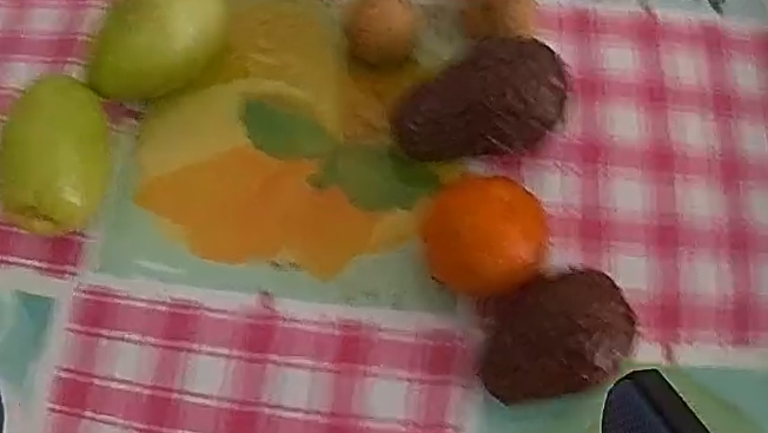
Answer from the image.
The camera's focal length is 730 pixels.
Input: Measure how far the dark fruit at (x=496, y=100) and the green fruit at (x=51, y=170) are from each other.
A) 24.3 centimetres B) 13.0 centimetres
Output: B)
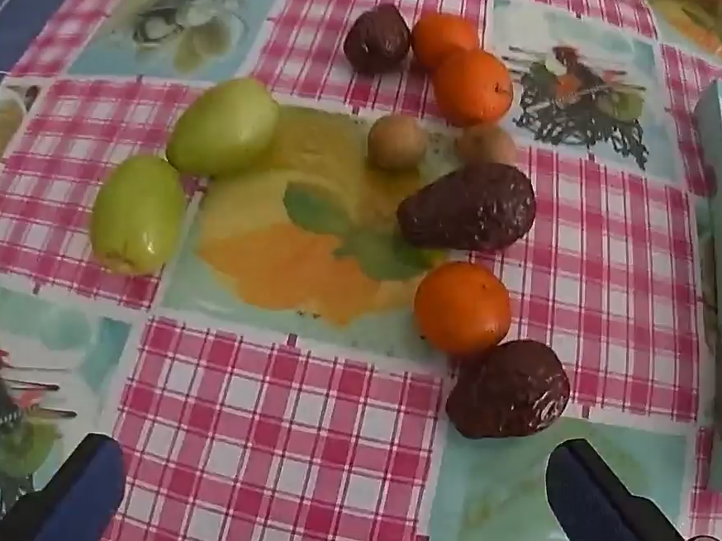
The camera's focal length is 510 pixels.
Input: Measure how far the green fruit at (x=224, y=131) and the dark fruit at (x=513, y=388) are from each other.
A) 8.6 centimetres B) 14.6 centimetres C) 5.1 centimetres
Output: B)
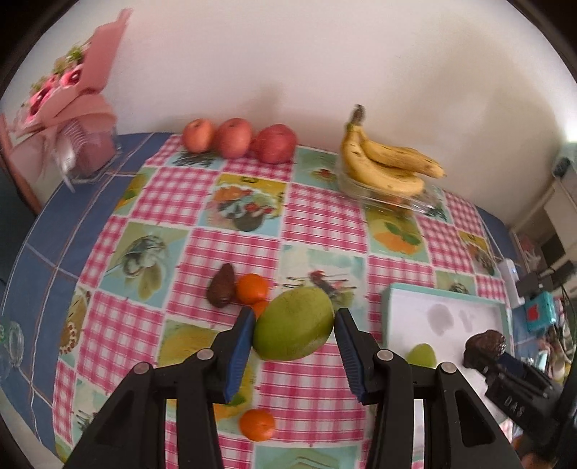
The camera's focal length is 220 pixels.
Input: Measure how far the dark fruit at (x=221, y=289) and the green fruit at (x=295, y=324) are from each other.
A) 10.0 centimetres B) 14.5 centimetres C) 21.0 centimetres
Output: B)
